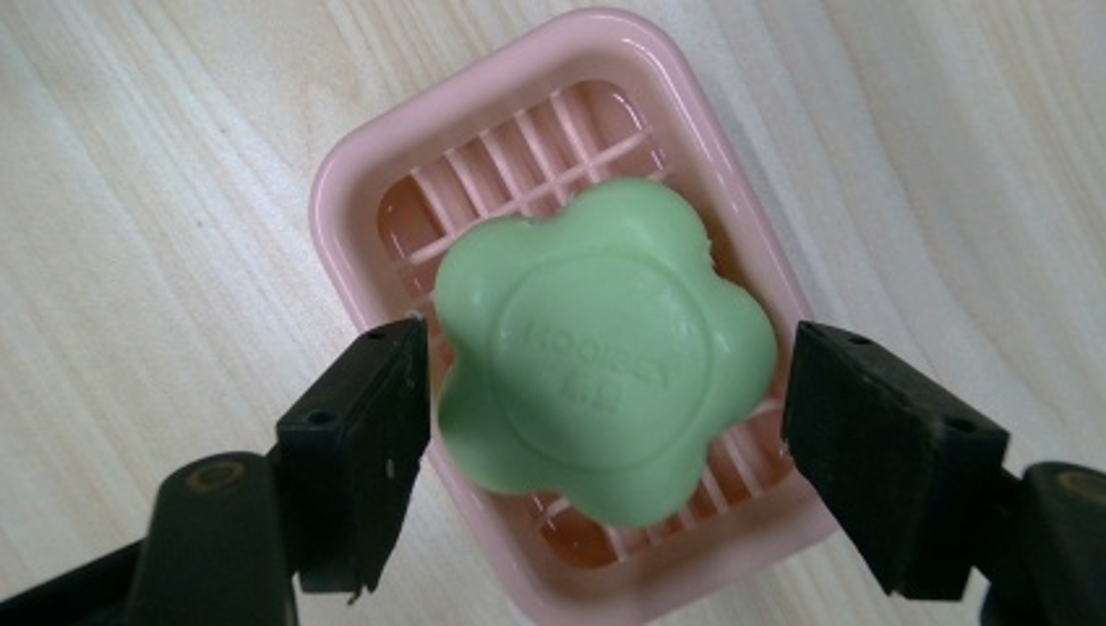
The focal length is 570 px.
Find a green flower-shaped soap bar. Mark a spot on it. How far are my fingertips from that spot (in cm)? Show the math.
Where the fingertips would meet: pixel (596, 356), depth ≈ 11.2 cm
Green flower-shaped soap bar: pixel (616, 345), depth ≈ 9.5 cm
Ahead = object depth - fingertip depth = 9.5 - 11.2 = -1.7 cm
Right of the fingertips ≈ 0.2 cm
Down from the fingertips ≈ -0.3 cm
Distance = sqrt(ahead^2 + right^2 + down^2) = sqrt((-1.7)^2 + 0.2^2 + (-0.3)^2) = 1.7 cm
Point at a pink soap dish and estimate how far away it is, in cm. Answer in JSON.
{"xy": [577, 110], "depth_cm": 12.4}
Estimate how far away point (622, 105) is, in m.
0.125
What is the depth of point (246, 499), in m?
0.060
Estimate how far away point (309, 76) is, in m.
0.145
